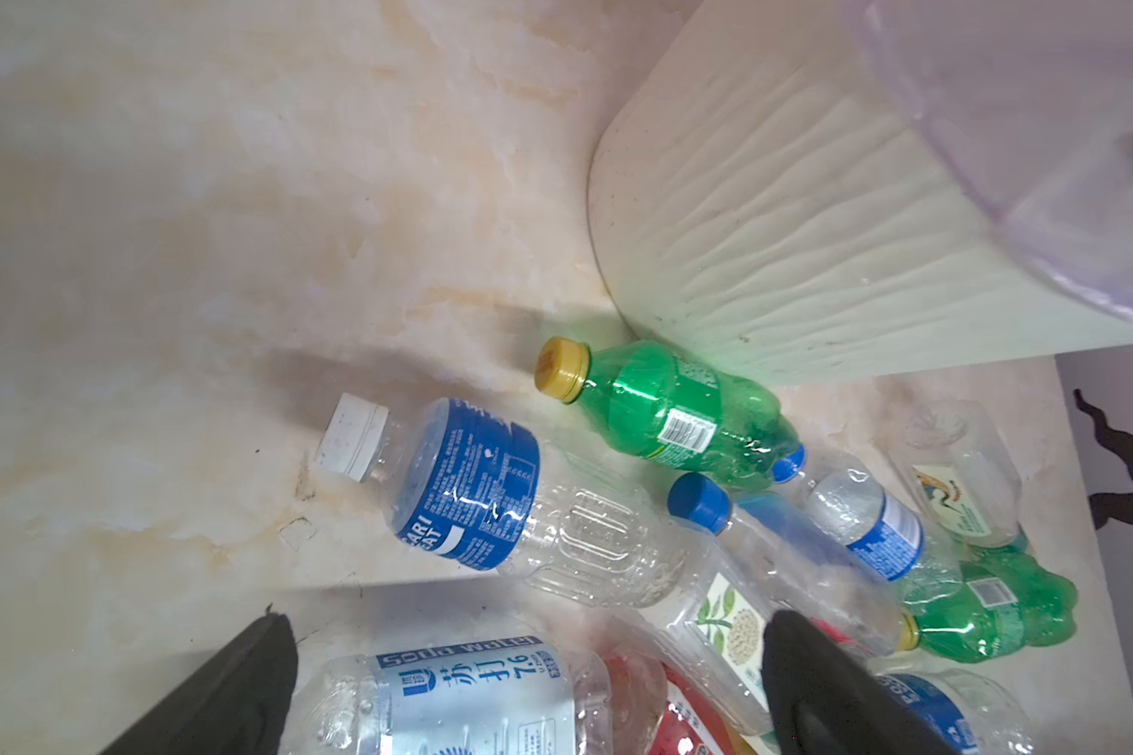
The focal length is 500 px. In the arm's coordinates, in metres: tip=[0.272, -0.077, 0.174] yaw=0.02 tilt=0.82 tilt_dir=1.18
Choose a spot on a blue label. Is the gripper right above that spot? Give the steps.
Blue label: pixel (468, 519)
Where the gripper would land: (381, 562)
Error right in the picture ≈ 0.024 m
Error up in the picture ≈ 0.020 m
Picture right, in the arm's axes = (cos(yaw), sin(yaw)) = (cos(0.02), sin(0.02)) = (1.000, 0.020)
Picture up, in the arm's axes = (-sin(yaw), cos(yaw)) = (-0.020, 1.000)
Move = error right × picture right + error up × picture up = 0.024 × (1.000, 0.020) + 0.020 × (-0.020, 1.000) = (0.024, 0.020) m
Goal = tip + move = (0.272, -0.077) + (0.024, 0.020) = (0.296, -0.057) m
Length of the move = √(0.024² + 0.020²) = 0.031 m
Lined up (within 0.02 m)? 0.031 ≥ 0.02, so no
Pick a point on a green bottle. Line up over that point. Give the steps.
Green bottle: pixel (677, 413)
Where the gripper would land: (381, 562)
Error right in the picture ≈ 0.136 m
Error up in the picture ≈ 0.067 m
Picture right, in the arm's axes = (cos(yaw), sin(yaw)) = (cos(0.02), sin(0.02)) = (1.000, 0.020)
Picture up, in the arm's axes = (-sin(yaw), cos(yaw)) = (-0.020, 1.000)
Move = error right × picture right + error up × picture up = 0.136 × (1.000, 0.020) + 0.067 × (-0.020, 1.000) = (0.135, 0.070) m
Goal = tip + move = (0.272, -0.077) + (0.135, 0.070) = (0.407, -0.007) m
Length of the move = √(0.135² + 0.070²) = 0.152 m
Lined up already (within 0.02 m)? 0.152 ≥ 0.02, so no
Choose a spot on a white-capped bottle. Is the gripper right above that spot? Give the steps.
White-capped bottle: pixel (957, 700)
Where the gripper would land: (381, 562)
Error right in the picture ≈ 0.364 m
Error up in the picture ≈ -0.092 m
Picture right, in the arm's axes = (cos(yaw), sin(yaw)) = (cos(0.02), sin(0.02)) = (1.000, 0.020)
Picture up, in the arm's axes = (-sin(yaw), cos(yaw)) = (-0.020, 1.000)
Move = error right × picture right + error up × picture up = 0.364 × (1.000, 0.020) + (-0.092) × (-0.020, 1.000) = (0.366, -0.085) m
Goal = tip + move = (0.272, -0.077) + (0.366, -0.085) = (0.638, -0.162) m
Length of the move = √(0.366² + (-0.085)²) = 0.376 m
Lined up (within 0.02 m)? 0.376 ≥ 0.02, so no
